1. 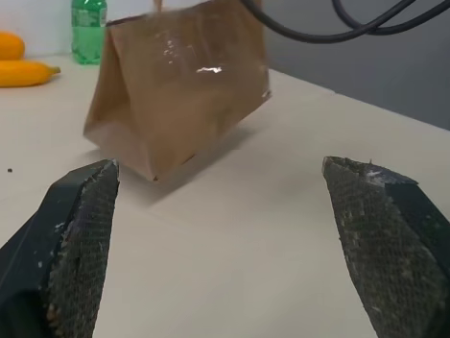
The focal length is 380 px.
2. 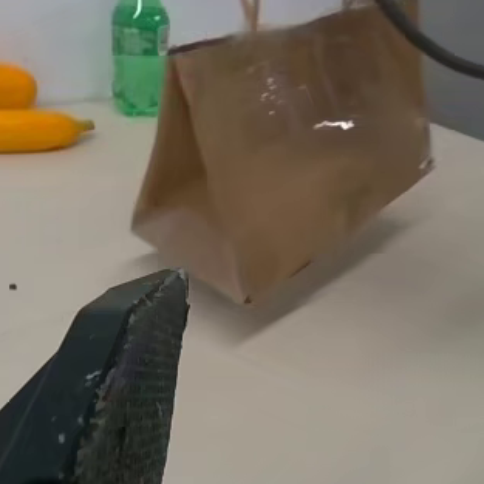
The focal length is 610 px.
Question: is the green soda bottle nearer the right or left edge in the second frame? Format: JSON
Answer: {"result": "left"}

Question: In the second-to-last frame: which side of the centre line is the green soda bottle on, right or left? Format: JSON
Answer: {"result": "left"}

